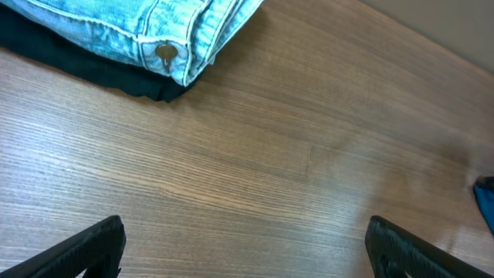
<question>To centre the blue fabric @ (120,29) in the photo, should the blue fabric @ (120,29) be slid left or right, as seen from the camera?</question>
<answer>right</answer>
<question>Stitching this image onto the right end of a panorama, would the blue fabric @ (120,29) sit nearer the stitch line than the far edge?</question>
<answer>yes</answer>
